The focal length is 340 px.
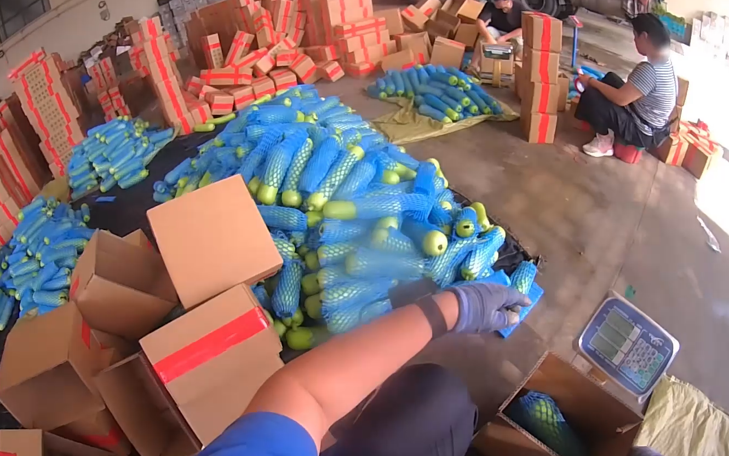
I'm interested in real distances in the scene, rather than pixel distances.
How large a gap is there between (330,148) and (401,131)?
2.912ft

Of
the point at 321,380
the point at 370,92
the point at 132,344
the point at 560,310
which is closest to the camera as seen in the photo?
the point at 321,380

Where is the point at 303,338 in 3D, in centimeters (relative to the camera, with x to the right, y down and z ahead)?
(-18.1, 32.7, 94.9)

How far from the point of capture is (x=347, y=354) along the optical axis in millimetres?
389

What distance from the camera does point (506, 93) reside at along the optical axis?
222.0 centimetres

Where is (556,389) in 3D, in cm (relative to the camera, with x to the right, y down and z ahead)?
(40.7, 33.8, 56.5)

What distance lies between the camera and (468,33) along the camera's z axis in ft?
8.09

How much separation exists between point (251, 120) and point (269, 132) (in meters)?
0.12

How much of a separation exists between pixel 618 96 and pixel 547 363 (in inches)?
58.34

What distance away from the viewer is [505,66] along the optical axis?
212.2 cm

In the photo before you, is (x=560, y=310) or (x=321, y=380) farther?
(x=560, y=310)

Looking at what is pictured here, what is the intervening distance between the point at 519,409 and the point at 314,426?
1.724 ft

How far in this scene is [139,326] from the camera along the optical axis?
27.92 inches

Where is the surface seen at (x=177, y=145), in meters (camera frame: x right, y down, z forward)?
(-1.411, -0.631, 2.209)

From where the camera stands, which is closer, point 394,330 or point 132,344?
point 394,330

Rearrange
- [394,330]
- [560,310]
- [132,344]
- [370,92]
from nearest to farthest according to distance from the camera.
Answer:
1. [394,330]
2. [132,344]
3. [560,310]
4. [370,92]

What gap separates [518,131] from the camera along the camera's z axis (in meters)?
1.76

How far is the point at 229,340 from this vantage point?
61.7cm

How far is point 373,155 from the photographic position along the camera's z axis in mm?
1116

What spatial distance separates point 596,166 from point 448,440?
1652mm

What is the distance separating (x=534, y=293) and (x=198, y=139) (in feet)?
7.93

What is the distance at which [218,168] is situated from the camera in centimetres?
127.1
